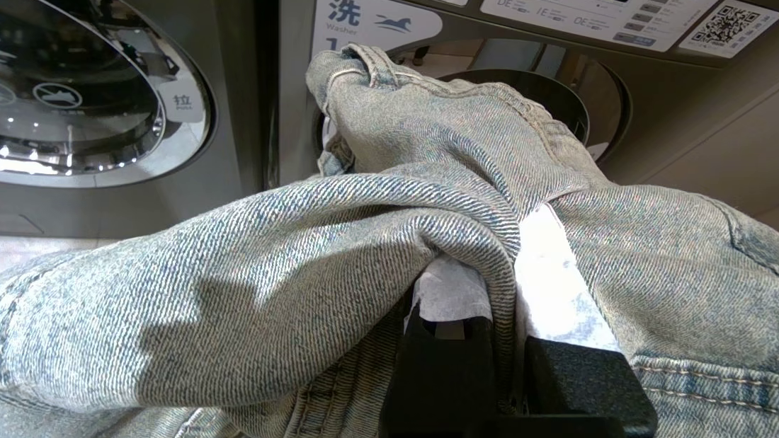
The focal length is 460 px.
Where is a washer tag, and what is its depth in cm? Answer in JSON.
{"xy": [377, 23], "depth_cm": 56.3}
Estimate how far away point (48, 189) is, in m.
0.818
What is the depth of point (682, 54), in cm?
66.4
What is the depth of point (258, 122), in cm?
79.9
